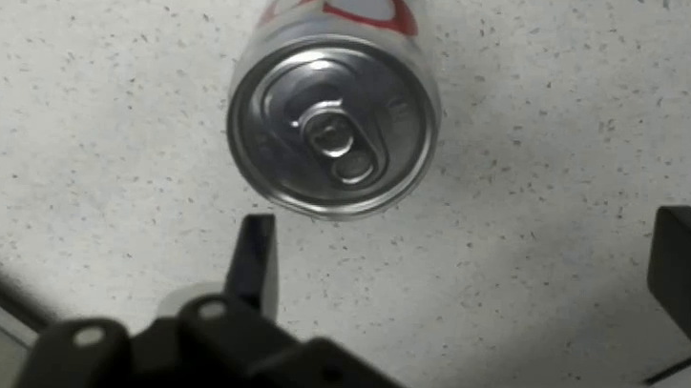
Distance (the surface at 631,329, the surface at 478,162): 128 millimetres
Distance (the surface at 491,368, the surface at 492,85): 165 millimetres
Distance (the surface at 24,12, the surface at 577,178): 240 millimetres
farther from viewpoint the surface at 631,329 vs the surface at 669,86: The surface at 631,329
